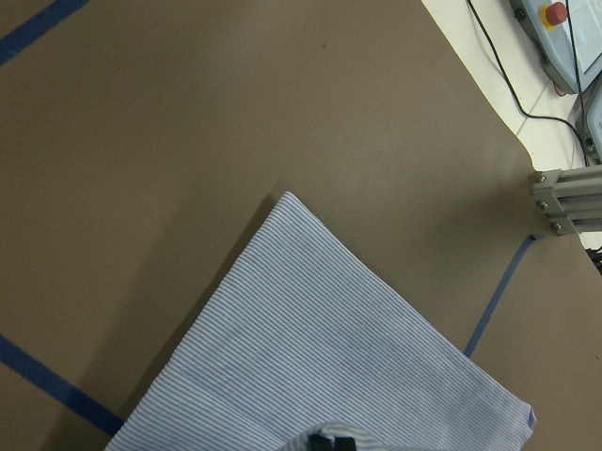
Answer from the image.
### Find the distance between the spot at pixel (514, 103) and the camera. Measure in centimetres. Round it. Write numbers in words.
Sixty-two centimetres

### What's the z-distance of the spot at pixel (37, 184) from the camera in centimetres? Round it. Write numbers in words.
Twenty-four centimetres

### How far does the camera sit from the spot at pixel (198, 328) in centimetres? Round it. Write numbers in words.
Twenty-eight centimetres

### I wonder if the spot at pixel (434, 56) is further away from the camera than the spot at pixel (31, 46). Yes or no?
Yes

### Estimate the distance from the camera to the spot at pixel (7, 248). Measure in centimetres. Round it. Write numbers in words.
Twenty-three centimetres

